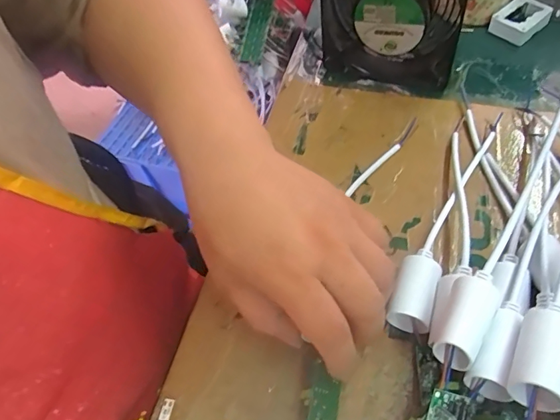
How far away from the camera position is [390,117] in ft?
1.31

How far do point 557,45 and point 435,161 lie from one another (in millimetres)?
216

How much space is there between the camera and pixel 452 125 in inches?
15.04

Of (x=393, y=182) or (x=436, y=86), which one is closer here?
(x=393, y=182)

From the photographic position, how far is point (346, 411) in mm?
264

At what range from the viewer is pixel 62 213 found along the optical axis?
253 mm

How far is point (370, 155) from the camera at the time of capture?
0.38 metres

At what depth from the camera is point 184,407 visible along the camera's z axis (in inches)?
10.88

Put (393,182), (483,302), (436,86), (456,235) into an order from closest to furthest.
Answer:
(483,302) → (456,235) → (393,182) → (436,86)

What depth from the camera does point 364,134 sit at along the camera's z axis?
1.300ft

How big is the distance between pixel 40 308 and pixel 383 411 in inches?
7.49

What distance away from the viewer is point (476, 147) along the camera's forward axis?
0.36 metres

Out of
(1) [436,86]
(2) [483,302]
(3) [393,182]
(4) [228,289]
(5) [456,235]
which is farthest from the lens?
(1) [436,86]

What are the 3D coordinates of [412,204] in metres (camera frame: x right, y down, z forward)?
(0.102, -0.004, 0.335)

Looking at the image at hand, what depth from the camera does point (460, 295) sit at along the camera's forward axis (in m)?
0.24

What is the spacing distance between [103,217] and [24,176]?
0.06 m

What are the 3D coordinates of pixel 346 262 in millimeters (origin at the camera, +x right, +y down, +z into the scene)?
(36, 28, 236)

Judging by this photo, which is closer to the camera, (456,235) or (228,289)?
(228,289)

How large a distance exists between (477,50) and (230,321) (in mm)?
355

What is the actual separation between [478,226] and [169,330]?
0.23m

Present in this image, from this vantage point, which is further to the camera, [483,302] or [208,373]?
[208,373]

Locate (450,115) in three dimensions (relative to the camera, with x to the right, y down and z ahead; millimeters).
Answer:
(153, -84, 391)

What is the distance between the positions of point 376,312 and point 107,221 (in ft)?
0.55
